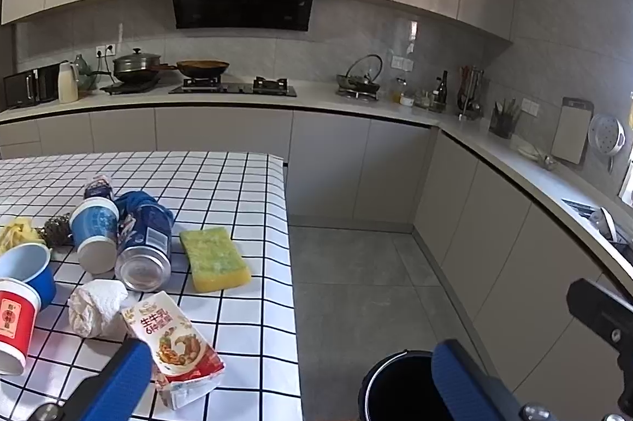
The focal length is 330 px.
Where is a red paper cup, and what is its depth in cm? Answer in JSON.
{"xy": [7, 326], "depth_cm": 22.1}
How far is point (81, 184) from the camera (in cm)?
57.0
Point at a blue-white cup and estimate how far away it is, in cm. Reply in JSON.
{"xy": [95, 234], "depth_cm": 34.9}
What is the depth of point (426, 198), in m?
1.932
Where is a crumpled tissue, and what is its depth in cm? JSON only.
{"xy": [97, 307], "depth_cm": 27.4}
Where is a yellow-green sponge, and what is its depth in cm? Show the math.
Position in the image: (214, 258)
Edges: (189, 265), (238, 250)
Apparent size = √((238 − 189)² + (265 − 250)²) = 51 px
Real size ≈ 6.1 cm
Distance = focal length × real size / apparent size = 330 × 6.1 / 51 = 39.5 cm
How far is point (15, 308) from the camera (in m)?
0.240
